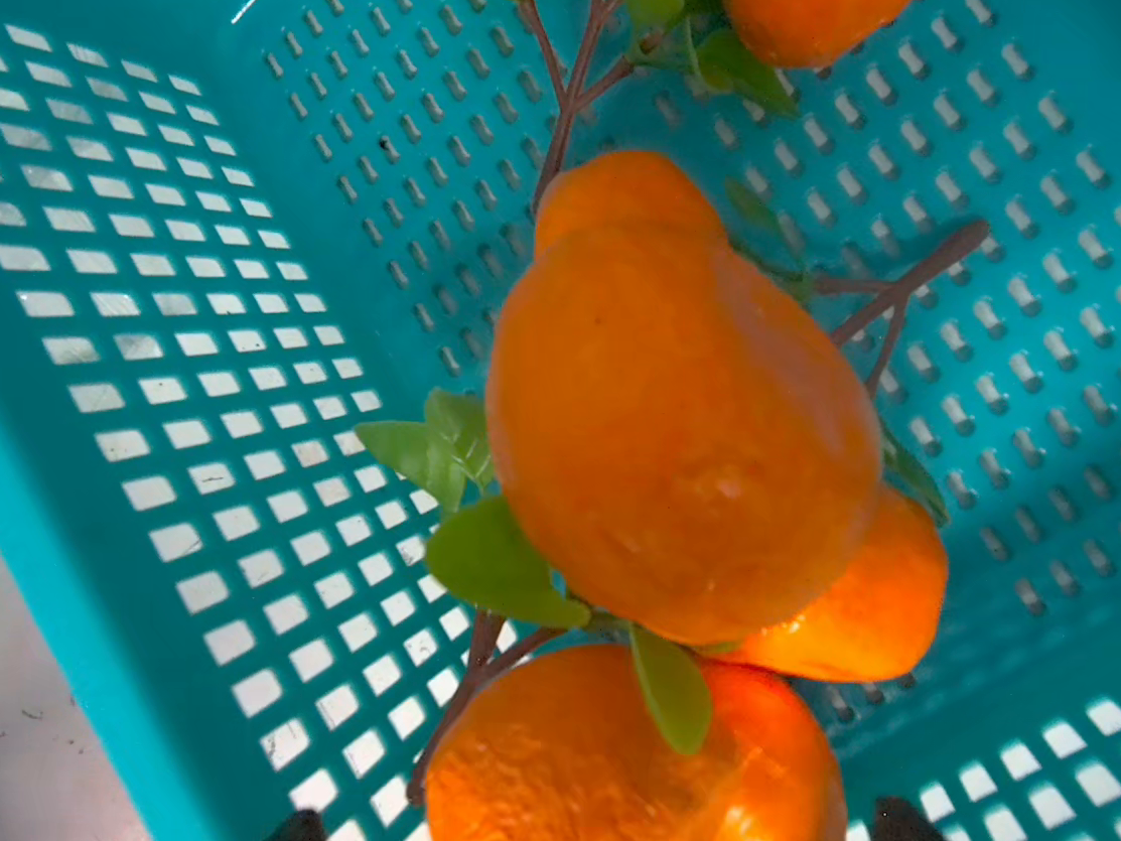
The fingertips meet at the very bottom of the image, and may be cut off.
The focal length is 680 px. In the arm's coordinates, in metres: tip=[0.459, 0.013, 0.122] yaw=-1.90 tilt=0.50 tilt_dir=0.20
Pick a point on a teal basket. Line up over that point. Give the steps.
Teal basket: at (26, 343)
Spot straight below the gripper: (613, 761)
Gap right in the image ≈ -0.111 m
Gap up in the image ≈ 0.066 m
Image right, in the arm's axes = (cos(yaw), sin(yaw)) = (cos(-1.90), sin(-1.90)) = (-0.323, -0.946)
Image up, in the arm's axes = (-sin(yaw), cos(yaw)) = (0.946, -0.323)
Move = gap right · image right + gap up · image up = -0.111 · (-0.323, -0.946) + 0.066 · (0.946, -0.323) = (0.098, 0.084) m
Target = tip + move = (0.459, 0.013) + (0.098, 0.084) = (0.557, 0.097) m
Distance to move = √(0.098² + 0.084²) = 0.129 m
Lined up before moving (within 0.02 m)? 0.129 ≥ 0.02, so no
